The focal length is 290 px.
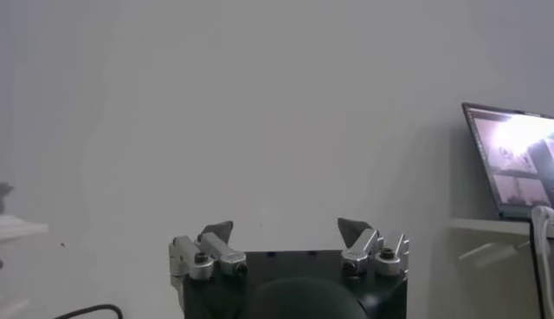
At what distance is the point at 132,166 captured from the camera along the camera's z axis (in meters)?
0.517

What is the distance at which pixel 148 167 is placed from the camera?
1.718 feet

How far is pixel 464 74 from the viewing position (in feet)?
2.417

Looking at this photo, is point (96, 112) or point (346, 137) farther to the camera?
point (346, 137)

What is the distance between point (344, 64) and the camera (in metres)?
0.645

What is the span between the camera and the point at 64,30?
1.667 feet

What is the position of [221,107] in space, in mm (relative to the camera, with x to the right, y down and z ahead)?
(-115, -112, 566)

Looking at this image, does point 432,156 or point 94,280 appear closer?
point 94,280

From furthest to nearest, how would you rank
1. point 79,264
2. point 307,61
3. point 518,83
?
1. point 518,83
2. point 307,61
3. point 79,264

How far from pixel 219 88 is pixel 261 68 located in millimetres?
100

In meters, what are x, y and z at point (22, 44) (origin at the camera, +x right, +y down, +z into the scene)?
(-0.448, -0.208, 0.493)

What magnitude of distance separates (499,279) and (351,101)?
1.657ft

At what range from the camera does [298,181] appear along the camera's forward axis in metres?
0.592

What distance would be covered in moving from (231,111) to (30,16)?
38.2 centimetres

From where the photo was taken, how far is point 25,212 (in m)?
0.470

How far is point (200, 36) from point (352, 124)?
1.207 feet

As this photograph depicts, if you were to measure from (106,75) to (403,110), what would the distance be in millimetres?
634

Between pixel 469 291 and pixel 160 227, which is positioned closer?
pixel 160 227

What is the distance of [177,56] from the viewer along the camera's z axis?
0.552 m

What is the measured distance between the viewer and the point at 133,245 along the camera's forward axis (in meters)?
0.505

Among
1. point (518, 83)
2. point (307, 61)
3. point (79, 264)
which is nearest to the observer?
point (79, 264)

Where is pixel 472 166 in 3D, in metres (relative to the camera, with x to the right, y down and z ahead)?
(0.487, 0.004, 0.712)

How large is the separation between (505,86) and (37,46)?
1078 mm
